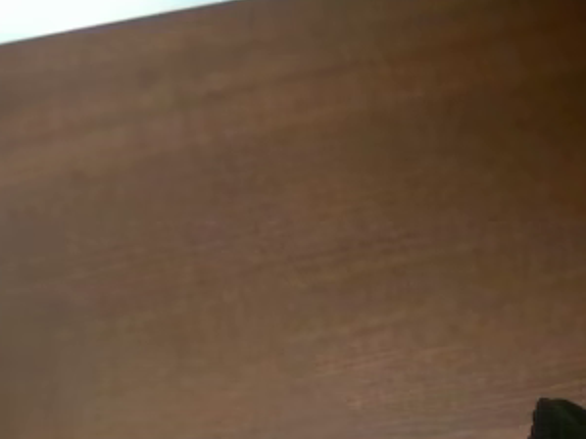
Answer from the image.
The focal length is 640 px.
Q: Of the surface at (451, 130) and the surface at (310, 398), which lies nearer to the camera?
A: surface at (310, 398)
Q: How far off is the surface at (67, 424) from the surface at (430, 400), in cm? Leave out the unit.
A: 25.6
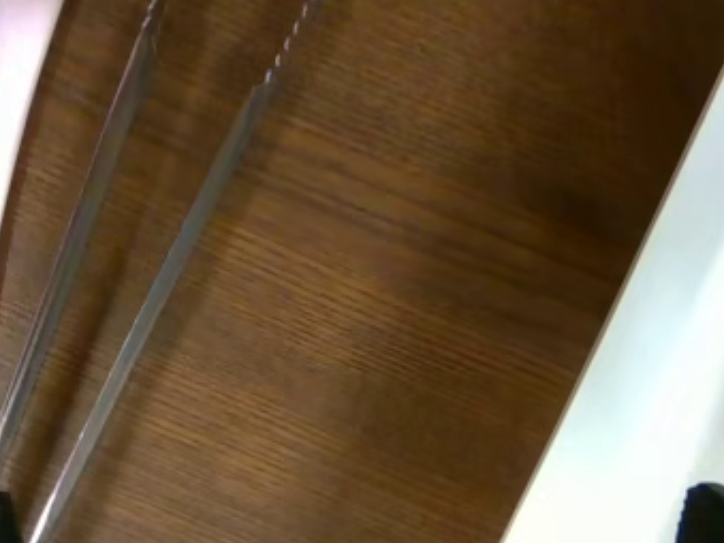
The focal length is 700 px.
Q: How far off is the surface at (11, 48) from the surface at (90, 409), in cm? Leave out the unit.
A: 10.4
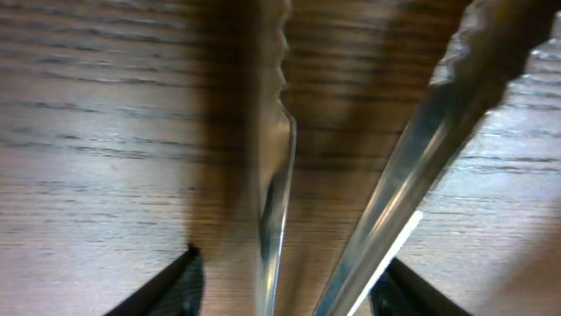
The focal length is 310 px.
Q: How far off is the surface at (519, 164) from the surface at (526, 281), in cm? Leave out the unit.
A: 7.0
